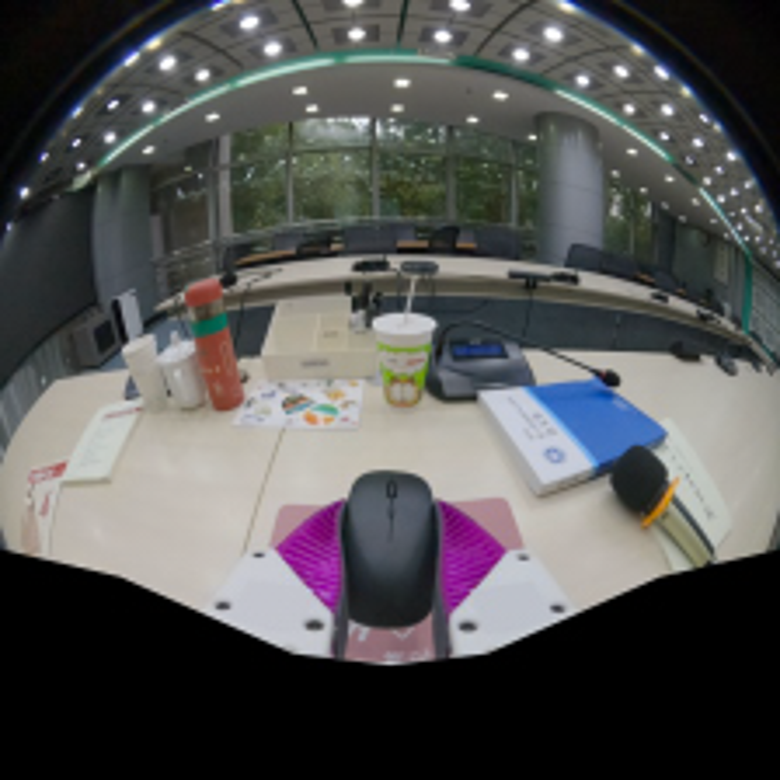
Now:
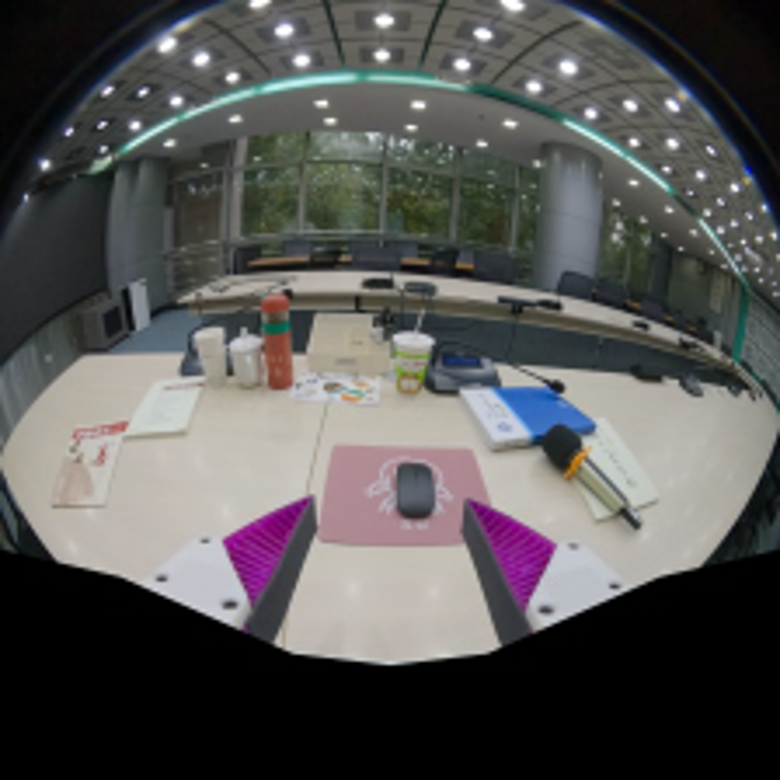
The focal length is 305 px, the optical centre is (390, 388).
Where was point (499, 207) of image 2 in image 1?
[496, 186]
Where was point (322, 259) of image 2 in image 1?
[310, 249]
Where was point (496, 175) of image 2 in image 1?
[490, 155]
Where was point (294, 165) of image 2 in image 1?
[281, 159]
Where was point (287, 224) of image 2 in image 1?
[281, 220]
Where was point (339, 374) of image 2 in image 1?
[307, 382]
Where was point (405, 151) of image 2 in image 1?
[395, 138]
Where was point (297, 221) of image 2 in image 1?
[288, 214]
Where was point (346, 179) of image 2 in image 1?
[337, 171]
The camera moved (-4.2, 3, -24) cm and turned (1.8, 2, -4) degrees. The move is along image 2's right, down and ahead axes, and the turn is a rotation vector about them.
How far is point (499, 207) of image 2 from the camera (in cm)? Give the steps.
Match in image 1: (496, 186)
Lens distortion: too large to triangulate
Estimated depth ≈ 476.7 cm
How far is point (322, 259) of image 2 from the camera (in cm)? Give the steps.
Match in image 1: (310, 249)
Lens distortion: too large to triangulate
Estimated depth ≈ 273.3 cm
